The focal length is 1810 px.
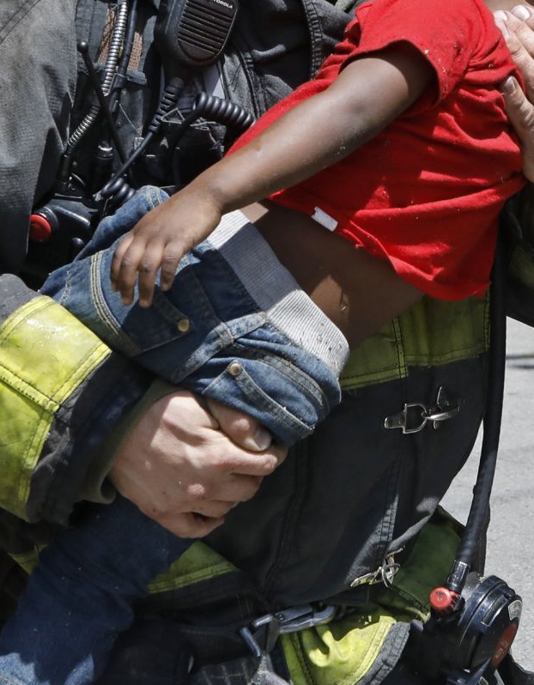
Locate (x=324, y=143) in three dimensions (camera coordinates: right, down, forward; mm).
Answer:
(60, -210, 1908)

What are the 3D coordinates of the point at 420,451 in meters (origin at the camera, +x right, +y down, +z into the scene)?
(0.18, 0.13, 2.17)

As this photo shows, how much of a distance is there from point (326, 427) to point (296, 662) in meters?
0.27

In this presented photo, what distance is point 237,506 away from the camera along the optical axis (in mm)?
2065

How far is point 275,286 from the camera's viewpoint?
1.94 metres

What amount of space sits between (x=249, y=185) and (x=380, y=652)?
61 cm

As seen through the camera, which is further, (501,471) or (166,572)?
(501,471)

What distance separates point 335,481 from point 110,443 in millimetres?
295

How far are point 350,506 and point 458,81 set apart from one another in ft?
1.64

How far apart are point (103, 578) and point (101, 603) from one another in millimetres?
27

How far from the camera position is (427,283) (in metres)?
2.00

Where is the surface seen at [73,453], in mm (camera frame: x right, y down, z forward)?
(-202, 116, 1905)

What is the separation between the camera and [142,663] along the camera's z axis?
2035 millimetres

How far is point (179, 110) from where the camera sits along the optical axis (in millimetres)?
2062

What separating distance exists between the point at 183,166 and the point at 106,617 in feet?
1.70

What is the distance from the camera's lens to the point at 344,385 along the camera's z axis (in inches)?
83.0

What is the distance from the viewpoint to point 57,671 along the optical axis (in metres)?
1.97

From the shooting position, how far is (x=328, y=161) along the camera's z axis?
1.92 m

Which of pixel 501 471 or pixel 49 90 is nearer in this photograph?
pixel 49 90

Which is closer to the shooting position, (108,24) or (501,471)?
(108,24)

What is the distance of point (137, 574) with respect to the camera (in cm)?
198
